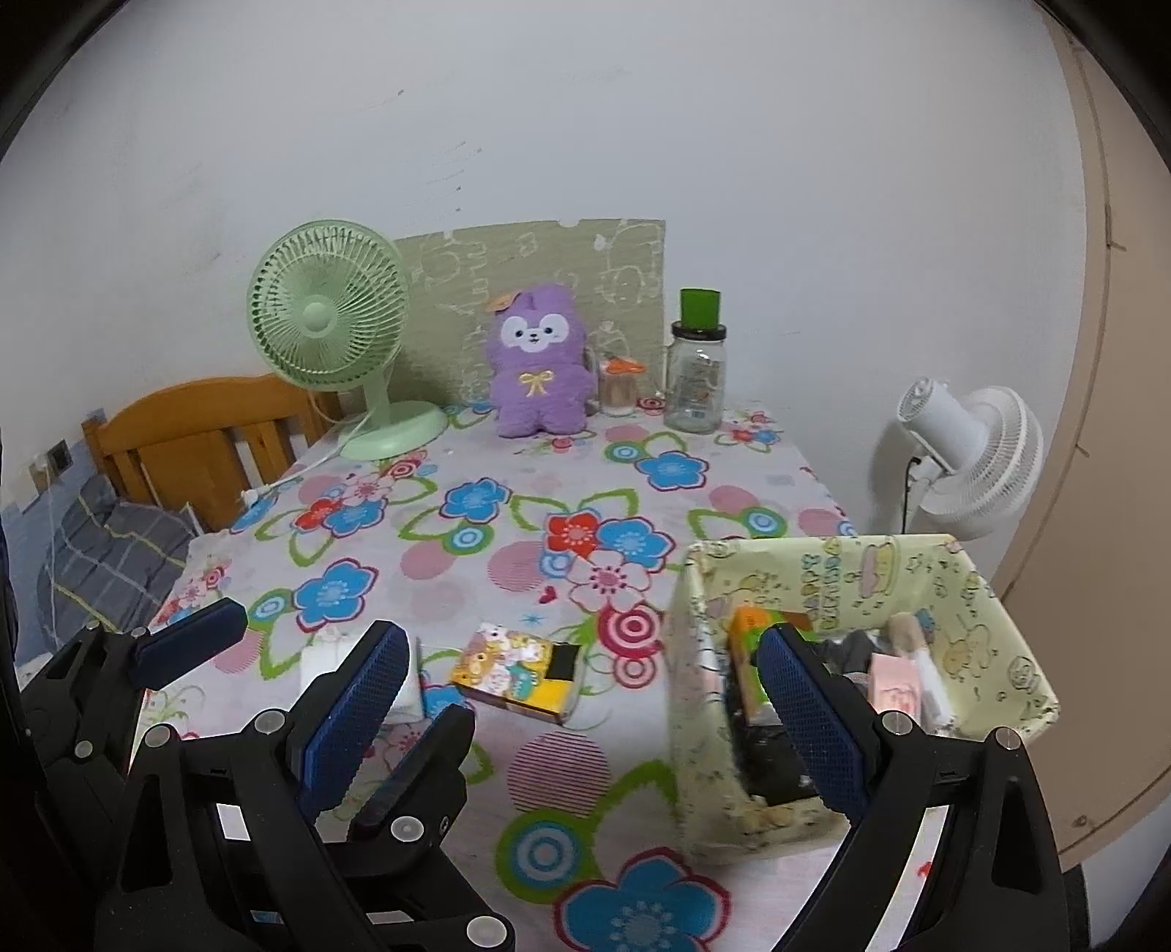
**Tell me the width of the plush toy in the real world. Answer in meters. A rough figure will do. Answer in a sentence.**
It measures about 0.13 meters.

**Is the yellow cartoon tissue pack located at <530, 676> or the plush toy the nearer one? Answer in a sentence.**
The yellow cartoon tissue pack is the nearer one.

